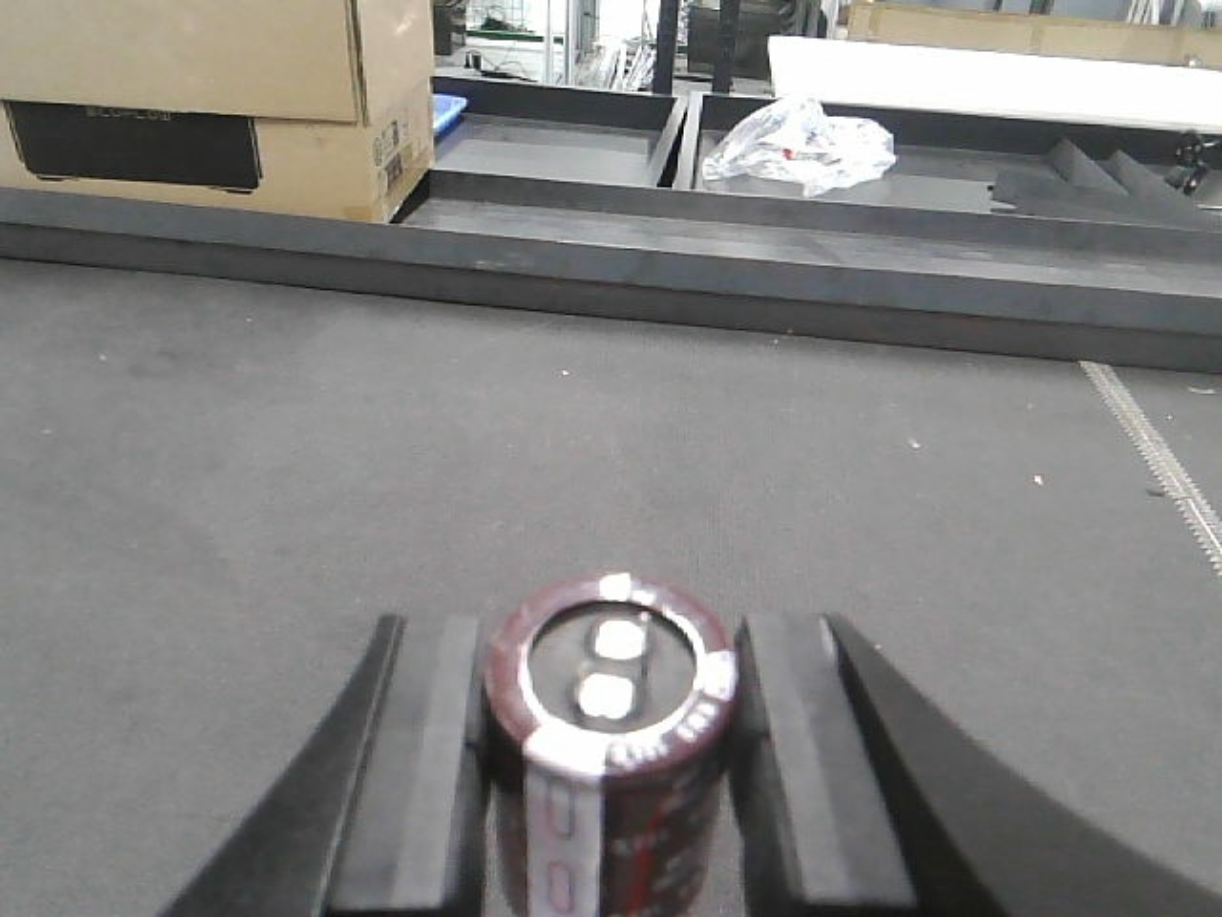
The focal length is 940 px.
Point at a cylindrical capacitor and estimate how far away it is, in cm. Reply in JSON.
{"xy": [613, 669], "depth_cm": 10.3}
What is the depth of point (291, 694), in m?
0.534
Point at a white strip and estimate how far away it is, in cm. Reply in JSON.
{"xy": [1173, 478], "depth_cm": 74.9}
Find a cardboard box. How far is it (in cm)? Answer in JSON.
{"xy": [277, 106], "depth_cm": 88.4}
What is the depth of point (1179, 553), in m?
0.673
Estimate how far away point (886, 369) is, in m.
0.873
